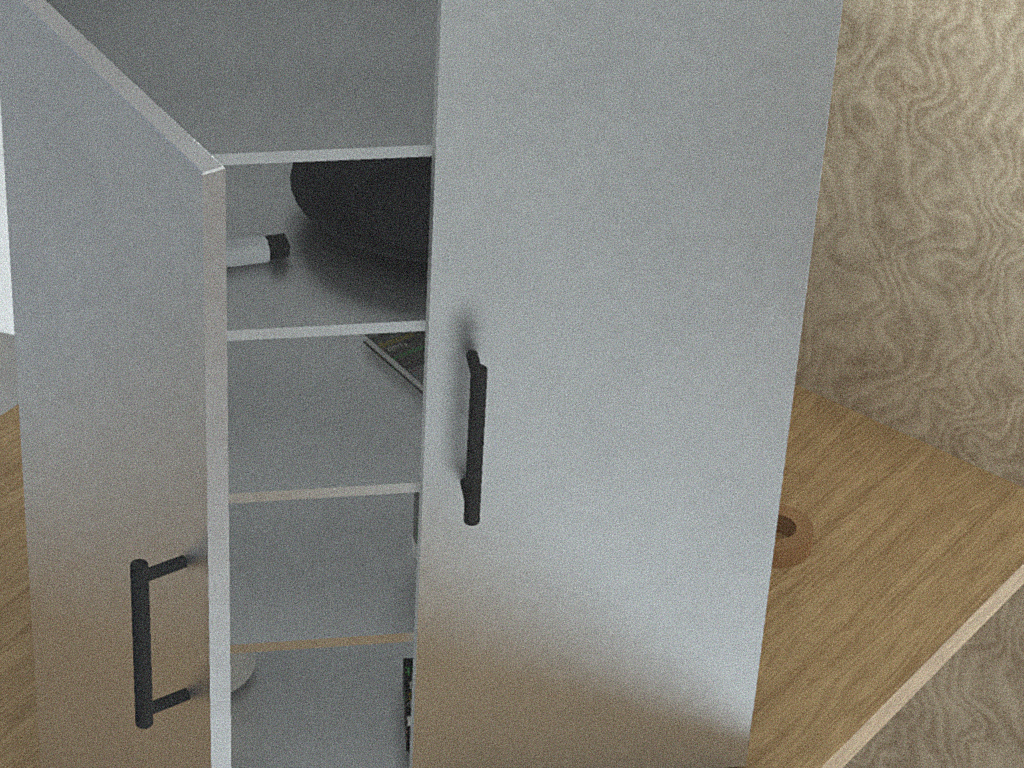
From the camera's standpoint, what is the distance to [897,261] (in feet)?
8.238

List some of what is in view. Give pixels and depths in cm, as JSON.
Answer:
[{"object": "plug", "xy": [256, 249], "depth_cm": 201.4}]

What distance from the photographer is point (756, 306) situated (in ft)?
6.550

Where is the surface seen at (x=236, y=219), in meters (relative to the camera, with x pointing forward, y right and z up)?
(2.066, -0.188, 0.112)

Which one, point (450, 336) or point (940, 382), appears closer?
point (450, 336)

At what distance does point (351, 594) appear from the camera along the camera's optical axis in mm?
2168

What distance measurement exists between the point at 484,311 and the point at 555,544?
20.7cm

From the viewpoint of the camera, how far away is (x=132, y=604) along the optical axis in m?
1.793

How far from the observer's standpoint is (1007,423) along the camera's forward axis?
2.519m

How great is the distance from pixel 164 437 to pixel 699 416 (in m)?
0.430

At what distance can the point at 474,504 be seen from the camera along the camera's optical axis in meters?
2.012

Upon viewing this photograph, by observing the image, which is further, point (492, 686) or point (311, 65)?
point (492, 686)

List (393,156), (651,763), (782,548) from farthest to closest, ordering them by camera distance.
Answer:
(782,548), (651,763), (393,156)

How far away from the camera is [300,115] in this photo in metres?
1.922

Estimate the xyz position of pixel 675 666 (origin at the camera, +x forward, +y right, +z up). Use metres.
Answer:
(2.176, 0.117, -0.203)

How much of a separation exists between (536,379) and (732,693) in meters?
0.333

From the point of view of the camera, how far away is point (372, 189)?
209.7 cm

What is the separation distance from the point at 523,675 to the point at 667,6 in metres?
0.542
